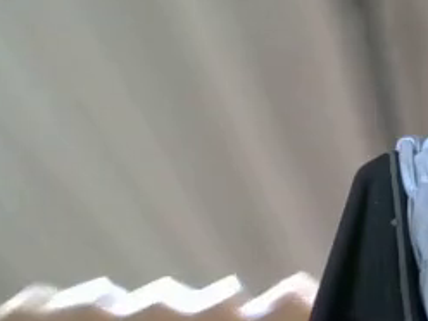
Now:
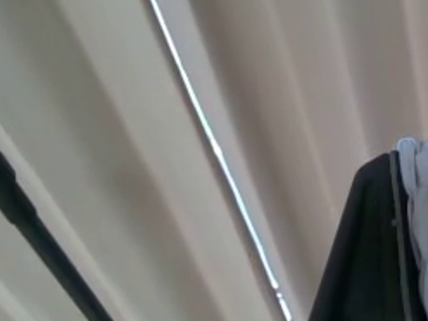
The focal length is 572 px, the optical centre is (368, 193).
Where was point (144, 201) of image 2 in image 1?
[416, 51]
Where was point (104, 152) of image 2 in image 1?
out of view
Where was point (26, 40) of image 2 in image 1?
out of view
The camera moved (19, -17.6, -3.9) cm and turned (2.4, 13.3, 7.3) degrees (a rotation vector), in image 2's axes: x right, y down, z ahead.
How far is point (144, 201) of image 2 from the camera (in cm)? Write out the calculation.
Match in image 1: (416, 51)
Lens distortion: small
With the camera's turn undone = (416, 51) rotated by (-2.4, -13.3, -7.3) degrees = (266, 78)
Shift in y = 78 - 201 = -123 px
Pixels from centre = 78 - 193 = -115 px
Depth = (focal length × move down - pixels from centre × move ahead) / shift = (572 × (-17.6) - (-115) × (-3.9)) / (-123) = (-10067.2 - 448.5) / (-123) = -10515.7 / (-123) = 85.5 cm
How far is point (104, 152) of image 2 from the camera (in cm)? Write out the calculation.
Match in image 1: out of view, so can't triangulate
Estimated depth ≈ 77.2 cm
